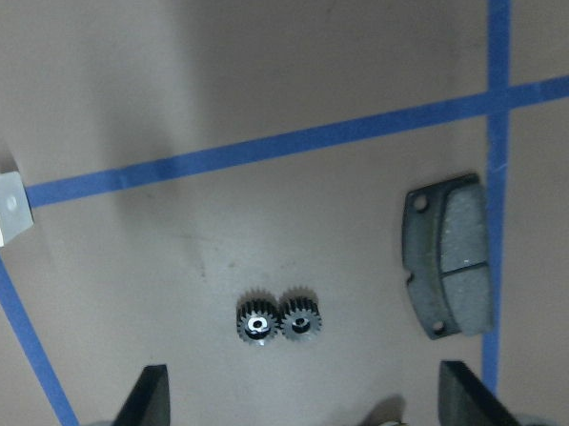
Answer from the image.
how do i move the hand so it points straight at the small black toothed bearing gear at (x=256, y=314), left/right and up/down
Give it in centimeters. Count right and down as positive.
-1.8, 0.0
